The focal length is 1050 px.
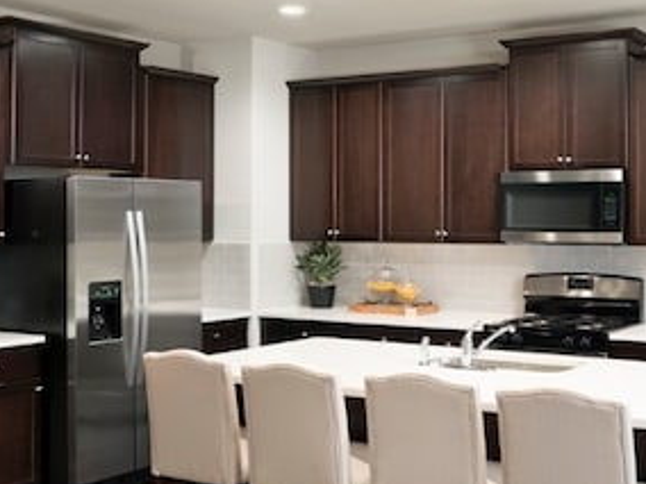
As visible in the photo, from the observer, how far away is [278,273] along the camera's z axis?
277 inches

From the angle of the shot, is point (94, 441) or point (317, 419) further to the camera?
point (94, 441)

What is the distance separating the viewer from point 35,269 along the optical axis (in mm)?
5609

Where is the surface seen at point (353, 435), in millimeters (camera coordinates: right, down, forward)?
(119, 739, 3997)

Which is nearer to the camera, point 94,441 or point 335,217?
point 94,441

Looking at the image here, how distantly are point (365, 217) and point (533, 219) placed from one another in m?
1.25

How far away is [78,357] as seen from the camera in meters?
5.45

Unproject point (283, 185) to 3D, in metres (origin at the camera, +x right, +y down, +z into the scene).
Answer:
(-0.26, -0.38, 7.08)

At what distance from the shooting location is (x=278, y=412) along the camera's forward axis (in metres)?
3.47

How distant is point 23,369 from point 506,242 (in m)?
2.70

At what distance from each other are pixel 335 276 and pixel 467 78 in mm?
1658

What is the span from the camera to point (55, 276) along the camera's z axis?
5498 millimetres

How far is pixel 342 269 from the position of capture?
7.18 metres

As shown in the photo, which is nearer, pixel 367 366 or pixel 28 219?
pixel 367 366

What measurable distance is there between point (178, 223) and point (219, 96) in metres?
1.34

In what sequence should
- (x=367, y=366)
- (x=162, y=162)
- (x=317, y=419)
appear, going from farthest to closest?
(x=162, y=162) → (x=367, y=366) → (x=317, y=419)

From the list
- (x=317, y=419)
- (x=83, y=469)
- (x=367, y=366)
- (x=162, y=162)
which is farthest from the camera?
(x=162, y=162)

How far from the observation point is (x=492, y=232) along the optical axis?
6.21 meters

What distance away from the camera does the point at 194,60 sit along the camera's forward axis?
7.09 m

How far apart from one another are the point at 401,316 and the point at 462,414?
10.8 ft

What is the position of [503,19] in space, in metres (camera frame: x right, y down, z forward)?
(1.05, -1.29, 6.02)

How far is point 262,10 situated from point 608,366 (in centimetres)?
305

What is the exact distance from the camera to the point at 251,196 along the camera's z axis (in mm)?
6853
